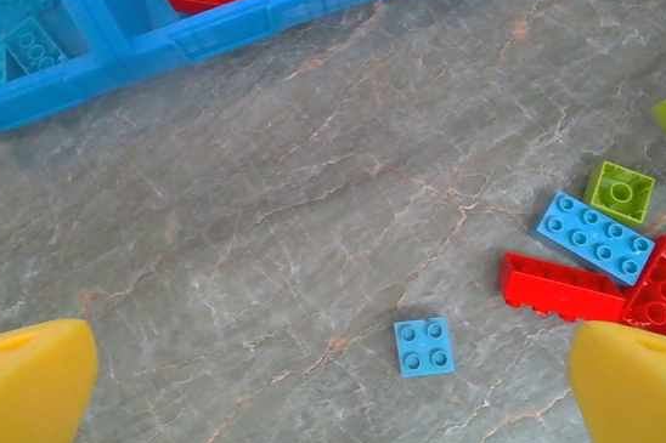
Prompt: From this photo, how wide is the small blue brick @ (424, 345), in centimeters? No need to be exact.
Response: 3 cm or so.

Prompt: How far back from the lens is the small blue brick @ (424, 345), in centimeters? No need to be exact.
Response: The small blue brick @ (424, 345) sits about 29 cm away.

